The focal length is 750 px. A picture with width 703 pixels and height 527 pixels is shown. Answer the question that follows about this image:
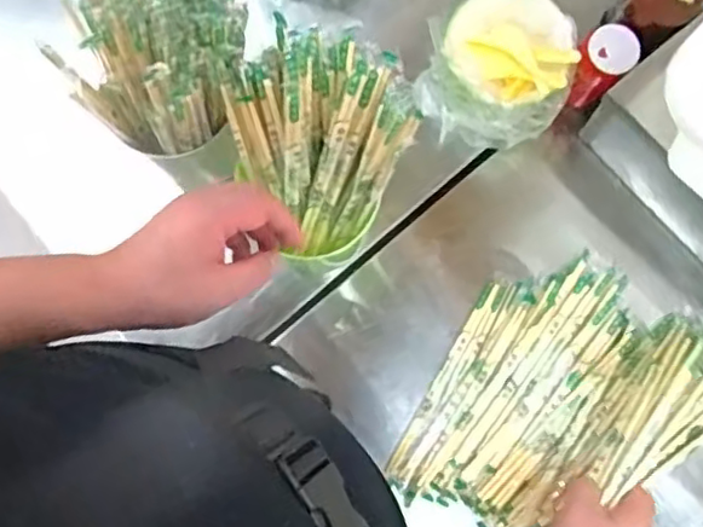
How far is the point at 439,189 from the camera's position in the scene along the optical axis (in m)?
0.706

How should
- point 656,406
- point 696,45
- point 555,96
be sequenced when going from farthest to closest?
point 555,96 → point 656,406 → point 696,45

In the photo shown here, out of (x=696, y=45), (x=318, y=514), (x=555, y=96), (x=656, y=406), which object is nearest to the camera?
(x=318, y=514)

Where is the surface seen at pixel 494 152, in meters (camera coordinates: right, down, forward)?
(0.136, -0.106, 0.713)

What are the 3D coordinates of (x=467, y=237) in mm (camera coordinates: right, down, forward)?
(108, -24, 698)

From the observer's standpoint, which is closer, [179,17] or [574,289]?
[179,17]

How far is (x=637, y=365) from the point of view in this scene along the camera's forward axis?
2.157 ft

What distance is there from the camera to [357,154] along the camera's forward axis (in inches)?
22.15

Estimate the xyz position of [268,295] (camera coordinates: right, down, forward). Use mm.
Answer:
(-78, 30, 697)

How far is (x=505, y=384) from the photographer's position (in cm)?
64.4

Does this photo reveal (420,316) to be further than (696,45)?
Yes

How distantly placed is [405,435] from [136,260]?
12.31 inches

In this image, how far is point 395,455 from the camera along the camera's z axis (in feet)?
2.156

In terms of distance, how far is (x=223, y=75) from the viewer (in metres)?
0.520

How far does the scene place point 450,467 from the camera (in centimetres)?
63.7

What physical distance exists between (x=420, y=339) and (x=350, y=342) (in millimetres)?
64

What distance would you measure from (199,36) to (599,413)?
45.1 cm

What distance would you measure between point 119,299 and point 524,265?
376mm

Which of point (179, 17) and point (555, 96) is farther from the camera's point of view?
point (555, 96)

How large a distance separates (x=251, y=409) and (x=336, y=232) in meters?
0.272

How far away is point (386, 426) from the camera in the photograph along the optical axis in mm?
662

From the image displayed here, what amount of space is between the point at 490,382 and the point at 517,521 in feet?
0.390

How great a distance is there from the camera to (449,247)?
2.289ft
